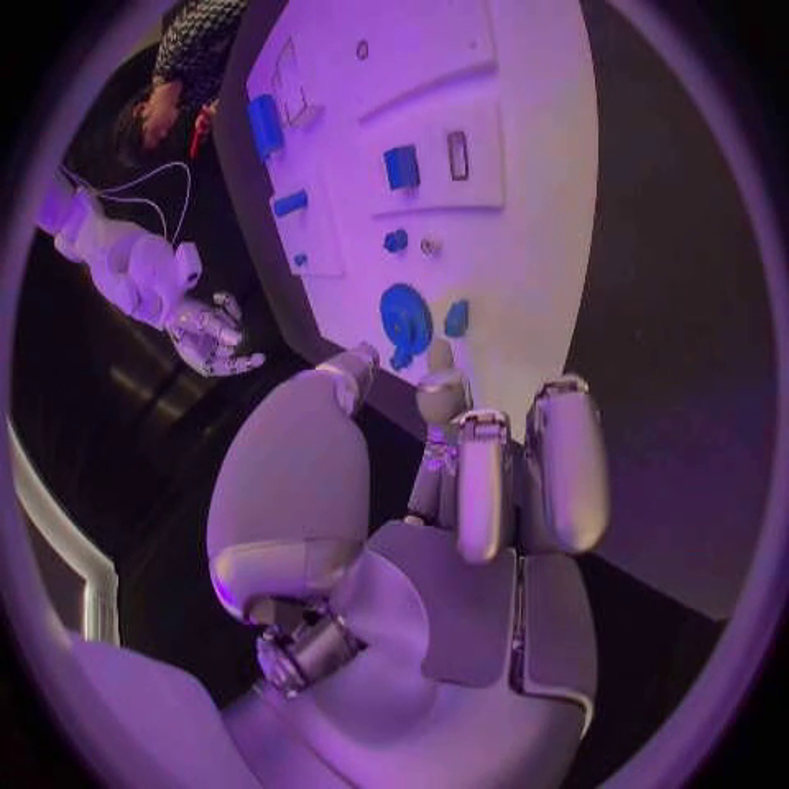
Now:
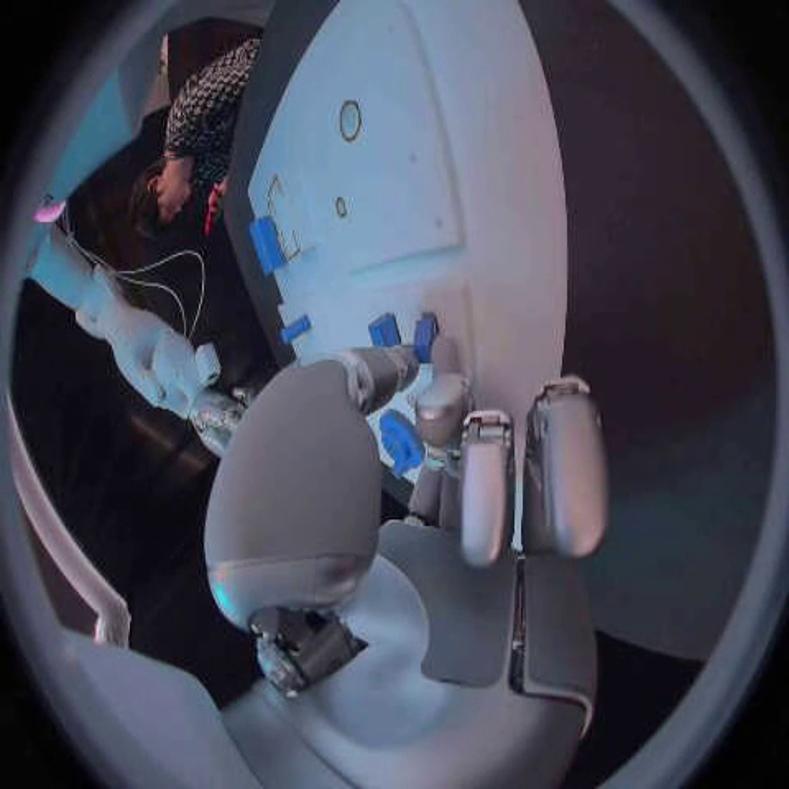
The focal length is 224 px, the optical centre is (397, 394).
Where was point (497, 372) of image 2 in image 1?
[528, 199]
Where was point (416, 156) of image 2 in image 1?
out of view
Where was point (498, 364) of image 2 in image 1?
[530, 190]
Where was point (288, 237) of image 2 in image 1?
[294, 97]
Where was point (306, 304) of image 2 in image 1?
[305, 178]
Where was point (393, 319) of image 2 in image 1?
[411, 152]
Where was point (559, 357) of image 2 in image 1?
[594, 182]
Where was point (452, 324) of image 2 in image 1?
[480, 146]
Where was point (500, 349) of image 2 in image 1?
[532, 172]
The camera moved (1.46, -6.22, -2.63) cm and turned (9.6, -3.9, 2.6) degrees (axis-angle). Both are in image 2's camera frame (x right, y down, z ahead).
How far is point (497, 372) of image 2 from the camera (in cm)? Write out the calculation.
In image 1: (528, 199)
Lens distortion: too large to triangulate
Depth ≈ 12.8 cm
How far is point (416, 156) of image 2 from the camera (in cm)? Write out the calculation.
In image 1: out of view, so can't triangulate
Depth ≈ 9.1 cm
